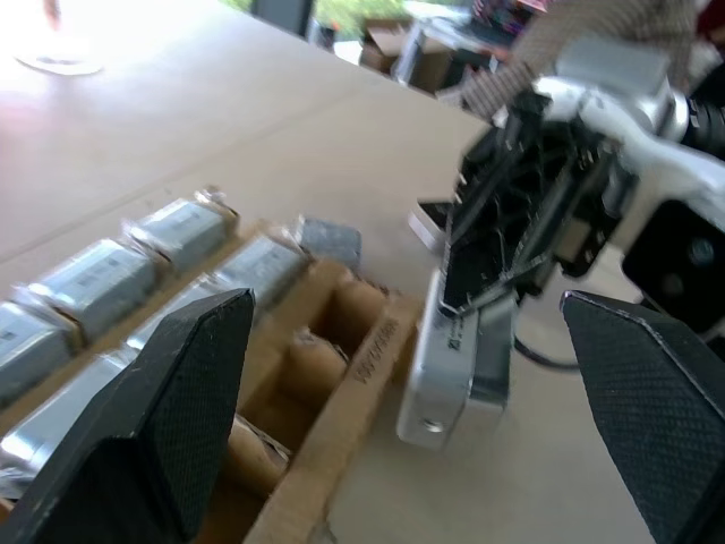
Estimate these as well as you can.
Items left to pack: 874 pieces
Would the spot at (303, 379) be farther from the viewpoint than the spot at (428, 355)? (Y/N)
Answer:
Y
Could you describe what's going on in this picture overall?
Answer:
A cardboard tray with divided compartments sits on a pale tabletop, with silver wrapped items in many of its slots. To the right, a black and white gripper is at a silver, box-shaped object, and two dark fingers frame the view at the bottom. The blurry background shows more cardboard and some greenery.
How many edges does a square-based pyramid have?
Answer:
A square-based pyramid has eight edges.
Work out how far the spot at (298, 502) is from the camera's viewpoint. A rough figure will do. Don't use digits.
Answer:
fourteen centimetres
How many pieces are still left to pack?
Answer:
There are 874 pieces left to pack.
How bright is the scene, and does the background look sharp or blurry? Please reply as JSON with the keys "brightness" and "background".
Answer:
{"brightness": "bright", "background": "blurry"}
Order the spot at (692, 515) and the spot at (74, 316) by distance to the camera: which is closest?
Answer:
the spot at (692, 515)
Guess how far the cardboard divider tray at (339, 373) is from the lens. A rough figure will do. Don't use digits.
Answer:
nineteen centimetres
